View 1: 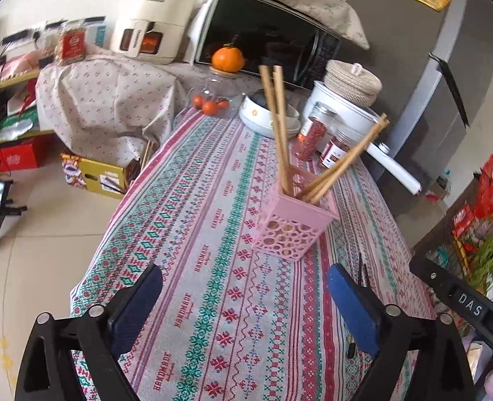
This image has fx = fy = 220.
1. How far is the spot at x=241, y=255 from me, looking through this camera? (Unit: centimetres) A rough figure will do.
It's 27 centimeters away.
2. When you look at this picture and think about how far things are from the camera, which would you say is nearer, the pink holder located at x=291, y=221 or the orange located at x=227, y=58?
The nearer one is the pink holder.
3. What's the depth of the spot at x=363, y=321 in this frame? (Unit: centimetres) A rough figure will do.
Estimated at 7 centimeters.
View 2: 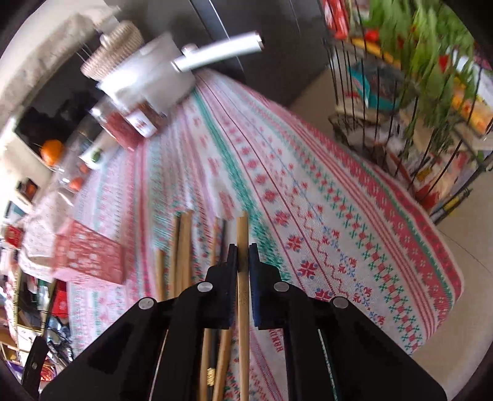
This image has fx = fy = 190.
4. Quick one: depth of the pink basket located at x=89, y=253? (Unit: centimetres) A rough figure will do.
I'd say 18 centimeters.
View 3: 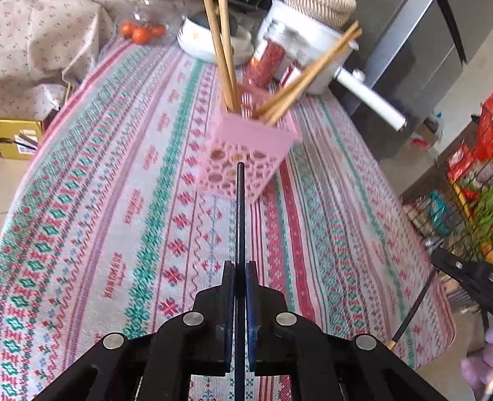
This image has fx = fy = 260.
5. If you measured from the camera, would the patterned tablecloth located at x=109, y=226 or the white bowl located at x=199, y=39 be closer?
The patterned tablecloth is nearer.
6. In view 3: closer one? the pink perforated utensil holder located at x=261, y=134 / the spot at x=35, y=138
The pink perforated utensil holder located at x=261, y=134 is nearer.
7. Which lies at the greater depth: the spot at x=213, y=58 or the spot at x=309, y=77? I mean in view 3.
The spot at x=213, y=58 lies farther out.
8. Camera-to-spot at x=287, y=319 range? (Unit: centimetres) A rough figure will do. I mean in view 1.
It's roughly 22 centimeters from the lens.
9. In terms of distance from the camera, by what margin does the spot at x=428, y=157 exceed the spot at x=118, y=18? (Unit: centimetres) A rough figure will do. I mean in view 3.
Estimated 172 centimeters.
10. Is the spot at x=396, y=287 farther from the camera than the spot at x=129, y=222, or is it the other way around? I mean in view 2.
The spot at x=129, y=222, I'd say.
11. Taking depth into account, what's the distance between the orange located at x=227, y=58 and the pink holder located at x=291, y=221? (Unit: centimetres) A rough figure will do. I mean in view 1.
Estimated: 43 centimeters.
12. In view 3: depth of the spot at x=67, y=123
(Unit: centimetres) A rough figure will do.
Looks like 25 centimeters.
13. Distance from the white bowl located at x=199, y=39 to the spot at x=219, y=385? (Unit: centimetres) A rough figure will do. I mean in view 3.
They're about 53 centimeters apart.
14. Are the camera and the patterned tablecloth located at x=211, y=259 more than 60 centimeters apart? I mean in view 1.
No
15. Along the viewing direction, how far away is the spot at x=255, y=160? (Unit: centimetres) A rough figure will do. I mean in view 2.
I'd say 23 centimeters.
